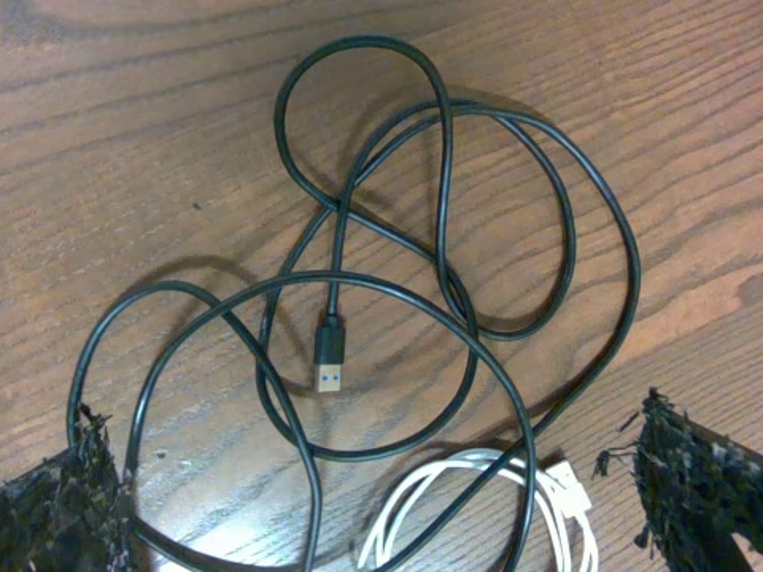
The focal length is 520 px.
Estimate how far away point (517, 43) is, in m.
0.270
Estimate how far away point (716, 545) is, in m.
0.067
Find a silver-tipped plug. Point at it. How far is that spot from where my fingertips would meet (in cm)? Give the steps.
Where the fingertips would meet: at (361, 473), depth ~ 9.5 cm
Silver-tipped plug: at (331, 358), depth ~ 24.5 cm
Forward = object depth - fingertip depth = 24.5 - 9.5 = 15.0 cm
Right of the fingertips ~ -1.4 cm
Down from the fingertips ~ 0.1 cm
Straight-line distance = sqrt(forward**2 + right**2 + down**2) = sqrt(15.0**2 + (-1.4)**2 + 0.1**2) = 15.1 cm
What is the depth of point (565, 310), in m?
0.262
